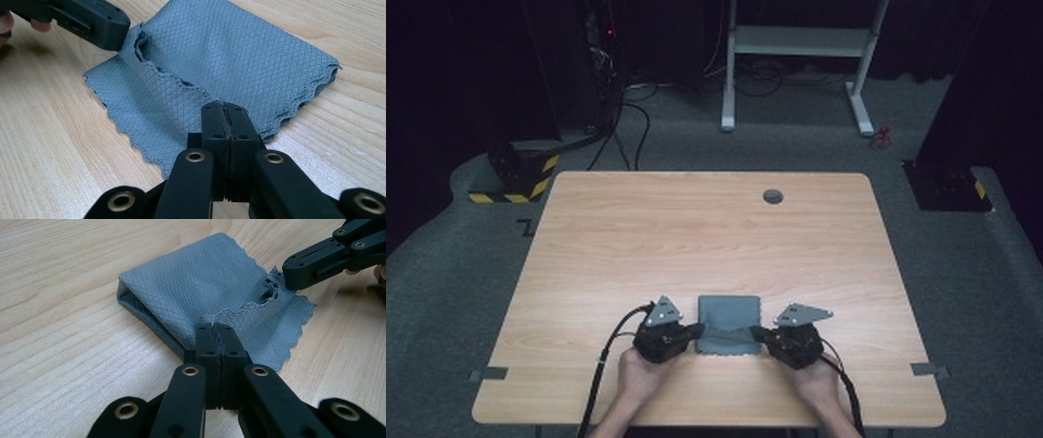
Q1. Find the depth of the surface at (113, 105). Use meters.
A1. It's 0.148 m away.

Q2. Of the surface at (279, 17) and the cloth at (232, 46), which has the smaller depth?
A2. The cloth at (232, 46), I think.

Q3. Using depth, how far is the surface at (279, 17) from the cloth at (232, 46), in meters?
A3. Estimated: 0.065 m.

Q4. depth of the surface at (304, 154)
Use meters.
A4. 0.111 m, roughly.

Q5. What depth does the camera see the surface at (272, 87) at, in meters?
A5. 0.115 m from the camera.

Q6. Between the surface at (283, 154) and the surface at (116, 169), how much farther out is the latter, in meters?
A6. The surface at (116, 169) is farther by 0.055 m.

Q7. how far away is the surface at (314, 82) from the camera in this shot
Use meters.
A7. About 0.110 m from the camera.

